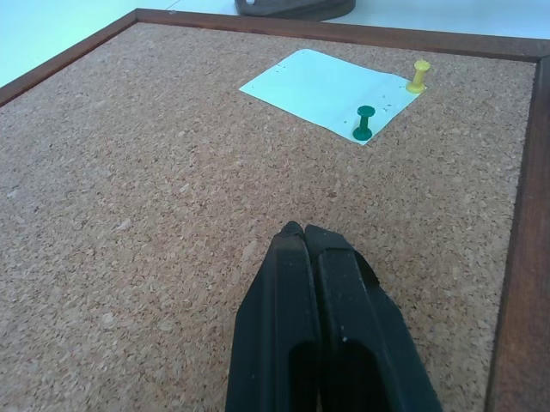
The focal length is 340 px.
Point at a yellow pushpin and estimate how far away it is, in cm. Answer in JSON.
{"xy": [418, 75], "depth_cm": 14.3}
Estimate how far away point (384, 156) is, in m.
0.126
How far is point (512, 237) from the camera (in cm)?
9.7
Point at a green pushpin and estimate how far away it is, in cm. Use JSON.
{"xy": [364, 124], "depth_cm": 13.0}
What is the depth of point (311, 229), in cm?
9.9
